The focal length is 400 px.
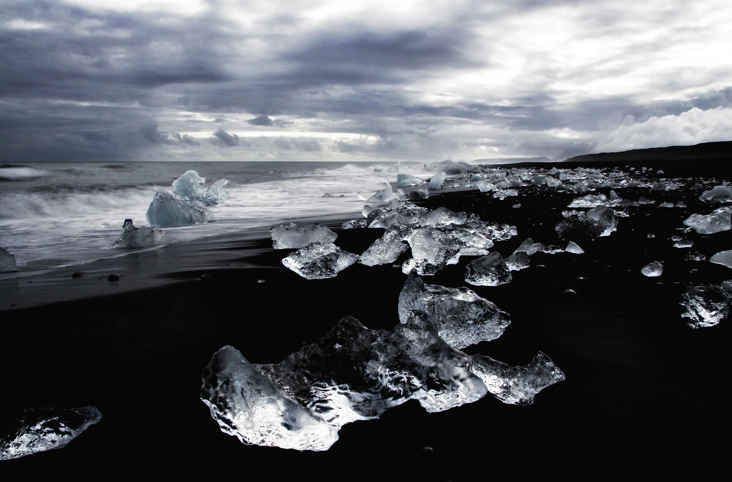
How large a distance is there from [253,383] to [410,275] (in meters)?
0.89

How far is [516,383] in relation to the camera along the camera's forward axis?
121 centimetres

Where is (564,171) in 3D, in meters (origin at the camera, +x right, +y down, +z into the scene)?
(8.68, -3.03, 17.44)

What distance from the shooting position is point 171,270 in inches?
117

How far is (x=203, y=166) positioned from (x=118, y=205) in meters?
36.1

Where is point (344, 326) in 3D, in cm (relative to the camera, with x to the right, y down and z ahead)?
(-7, 27, 126)

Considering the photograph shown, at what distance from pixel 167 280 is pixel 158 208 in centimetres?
353

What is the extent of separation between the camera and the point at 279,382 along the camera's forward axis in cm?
115

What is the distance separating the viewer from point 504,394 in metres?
1.19

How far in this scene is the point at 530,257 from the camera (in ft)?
9.58

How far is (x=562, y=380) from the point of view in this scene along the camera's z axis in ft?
4.17

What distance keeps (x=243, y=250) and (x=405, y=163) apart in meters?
61.5

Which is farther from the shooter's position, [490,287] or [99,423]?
[490,287]

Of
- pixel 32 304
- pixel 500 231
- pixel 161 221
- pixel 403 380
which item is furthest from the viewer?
pixel 161 221

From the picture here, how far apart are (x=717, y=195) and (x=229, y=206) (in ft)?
28.0

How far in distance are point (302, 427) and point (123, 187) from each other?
511 inches

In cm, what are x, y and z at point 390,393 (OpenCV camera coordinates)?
(7, 43, 113)

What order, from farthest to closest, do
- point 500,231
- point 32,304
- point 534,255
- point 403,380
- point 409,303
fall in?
point 500,231
point 534,255
point 32,304
point 409,303
point 403,380

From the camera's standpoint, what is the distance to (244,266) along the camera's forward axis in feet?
9.79

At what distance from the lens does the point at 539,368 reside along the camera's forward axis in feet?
4.18

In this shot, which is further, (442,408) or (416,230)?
(416,230)

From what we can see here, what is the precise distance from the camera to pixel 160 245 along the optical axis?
4.16 m

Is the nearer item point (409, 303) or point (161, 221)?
point (409, 303)
